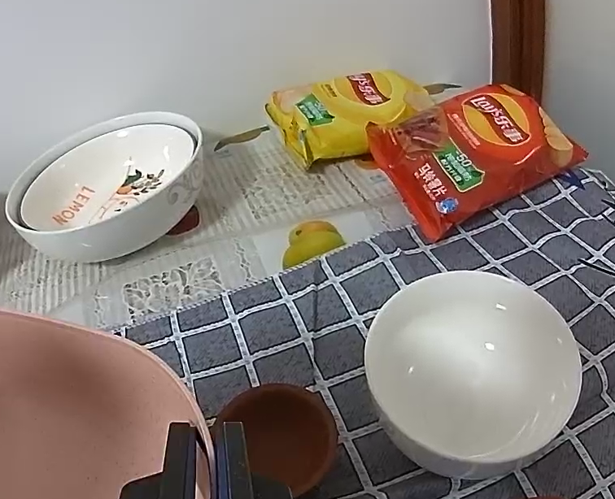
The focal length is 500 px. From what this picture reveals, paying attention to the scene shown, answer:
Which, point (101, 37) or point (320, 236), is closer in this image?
point (320, 236)

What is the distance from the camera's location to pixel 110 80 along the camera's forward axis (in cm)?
48.6

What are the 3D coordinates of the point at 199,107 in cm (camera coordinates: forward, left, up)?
(54.3, 11.6, 16.2)

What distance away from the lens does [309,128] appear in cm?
46.2

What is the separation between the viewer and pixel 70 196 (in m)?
0.477

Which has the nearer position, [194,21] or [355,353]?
[355,353]

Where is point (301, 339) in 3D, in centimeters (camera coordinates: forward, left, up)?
(33.7, 0.4, -6.1)

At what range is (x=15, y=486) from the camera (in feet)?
0.413

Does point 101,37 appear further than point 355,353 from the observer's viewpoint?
Yes

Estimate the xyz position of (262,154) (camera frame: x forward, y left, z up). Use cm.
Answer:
(53.1, 4.6, 10.3)

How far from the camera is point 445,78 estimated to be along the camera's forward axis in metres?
0.639

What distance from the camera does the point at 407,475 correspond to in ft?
0.859

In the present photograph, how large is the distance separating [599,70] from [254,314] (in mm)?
508

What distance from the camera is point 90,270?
42.3cm

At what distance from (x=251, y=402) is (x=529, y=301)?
0.573 feet

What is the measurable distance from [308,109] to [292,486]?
1.140ft

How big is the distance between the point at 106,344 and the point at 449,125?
1.187 feet

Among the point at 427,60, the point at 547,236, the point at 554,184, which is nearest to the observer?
the point at 547,236

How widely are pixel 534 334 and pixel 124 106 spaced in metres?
0.453

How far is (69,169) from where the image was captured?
0.482 meters

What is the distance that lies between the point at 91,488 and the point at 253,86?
1.633 ft

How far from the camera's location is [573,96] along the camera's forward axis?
0.574 m

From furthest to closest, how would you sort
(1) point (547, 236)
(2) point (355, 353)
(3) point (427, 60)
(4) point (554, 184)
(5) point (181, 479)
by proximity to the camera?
(3) point (427, 60)
(4) point (554, 184)
(1) point (547, 236)
(2) point (355, 353)
(5) point (181, 479)
